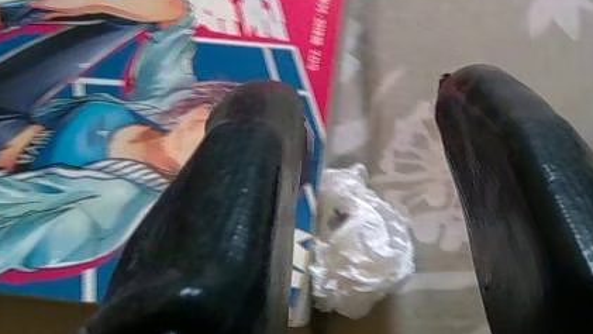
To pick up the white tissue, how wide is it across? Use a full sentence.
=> To grasp the white tissue, the gripper must open about 1.2in.
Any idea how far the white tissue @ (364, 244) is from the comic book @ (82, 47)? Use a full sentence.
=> In the real scene, the white tissue @ (364, 244) and the comic book @ (82, 47) are separated by 5.2in, point to point.
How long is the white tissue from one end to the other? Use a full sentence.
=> The estimated length of the white tissue is 2.0in.
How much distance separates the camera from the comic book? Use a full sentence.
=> Along the camera's viewing axis, the comic book is 8.5in out.
